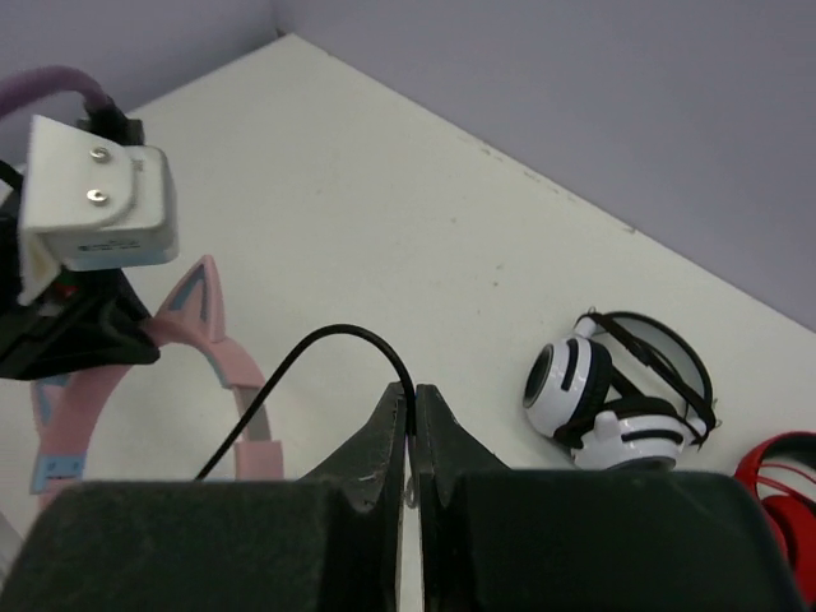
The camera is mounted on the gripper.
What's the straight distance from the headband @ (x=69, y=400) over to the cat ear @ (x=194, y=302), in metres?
0.10
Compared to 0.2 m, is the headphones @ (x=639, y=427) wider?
no
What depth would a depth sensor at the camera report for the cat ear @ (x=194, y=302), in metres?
0.29
